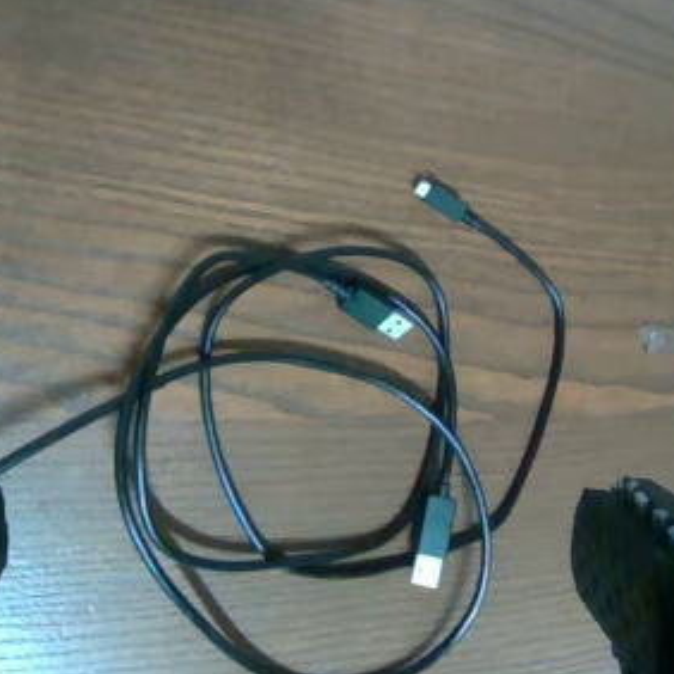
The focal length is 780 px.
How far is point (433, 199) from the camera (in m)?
0.363
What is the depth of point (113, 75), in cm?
30.8
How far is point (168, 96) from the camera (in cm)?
31.7
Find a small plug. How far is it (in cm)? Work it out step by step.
Position in the image: (436, 534)
Edges: (423, 587), (442, 498)
Span in the image = sqrt((442 - 423)^2 + (587 - 498)^2) = 91 px
Actual span ≈ 4.0 cm
Distance from the camera = focal length * actual span / span in the image = 780 * 4.0 / 91 = 34.3 cm
